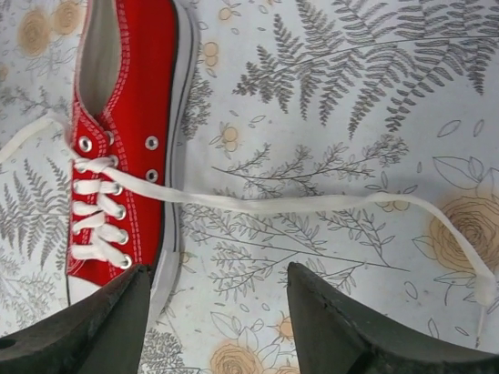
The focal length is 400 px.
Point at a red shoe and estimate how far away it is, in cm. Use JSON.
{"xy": [139, 45], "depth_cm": 23.1}
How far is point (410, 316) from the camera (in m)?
0.225
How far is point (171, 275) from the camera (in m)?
0.278
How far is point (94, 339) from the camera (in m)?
0.086
